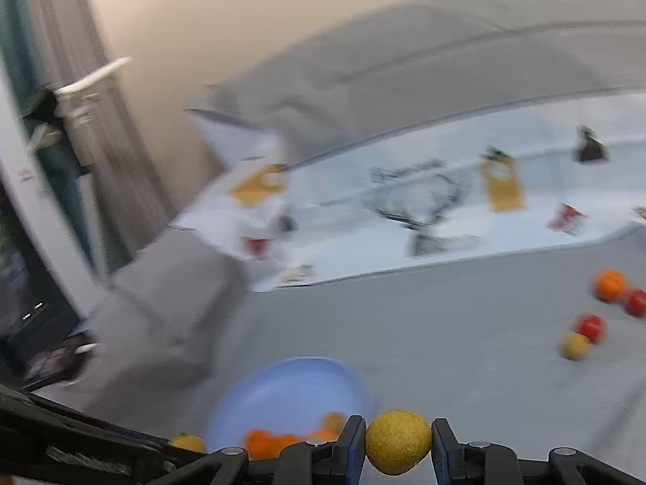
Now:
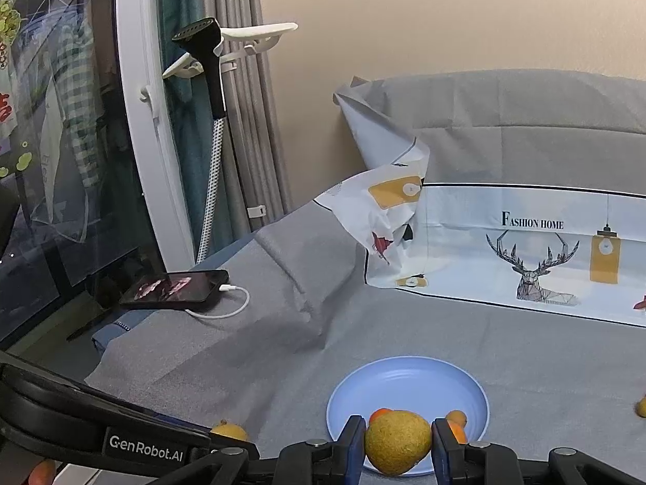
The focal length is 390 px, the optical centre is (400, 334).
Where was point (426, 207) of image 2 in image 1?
[298, 192]
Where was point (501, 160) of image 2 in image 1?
[354, 117]
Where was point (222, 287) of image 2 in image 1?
[80, 349]
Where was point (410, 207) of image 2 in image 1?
[279, 198]
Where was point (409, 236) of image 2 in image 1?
[292, 226]
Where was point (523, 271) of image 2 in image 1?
[414, 226]
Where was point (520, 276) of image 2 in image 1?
[414, 232]
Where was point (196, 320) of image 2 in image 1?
[63, 390]
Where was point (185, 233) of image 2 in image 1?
[99, 294]
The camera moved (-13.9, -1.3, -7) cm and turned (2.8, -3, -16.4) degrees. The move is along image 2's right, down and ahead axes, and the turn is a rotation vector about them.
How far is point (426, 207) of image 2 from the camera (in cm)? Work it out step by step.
Same point in image 1: (298, 192)
Lens distortion: too large to triangulate
Depth by eye ≈ 79.5 cm
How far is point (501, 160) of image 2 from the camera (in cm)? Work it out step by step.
Same point in image 1: (354, 117)
Lens distortion: too large to triangulate
Depth by eye ≈ 70.0 cm
